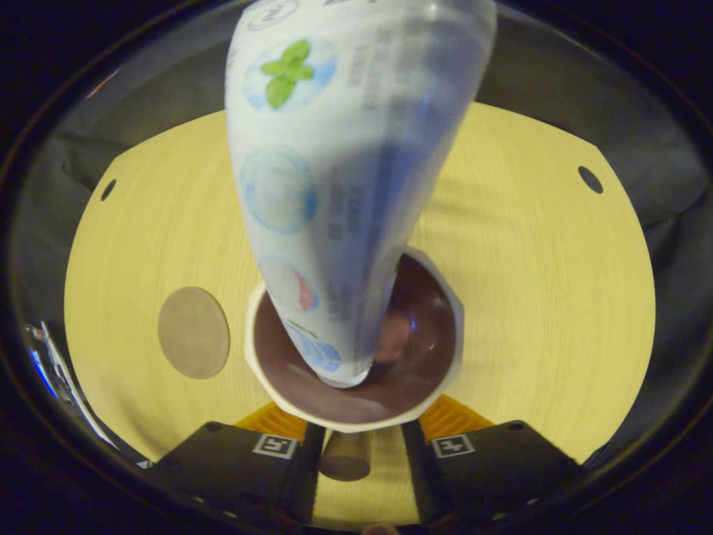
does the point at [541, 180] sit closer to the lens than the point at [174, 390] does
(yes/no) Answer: No.
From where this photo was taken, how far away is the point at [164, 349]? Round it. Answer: 16 cm.
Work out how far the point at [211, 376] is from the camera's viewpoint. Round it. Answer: 16 cm.
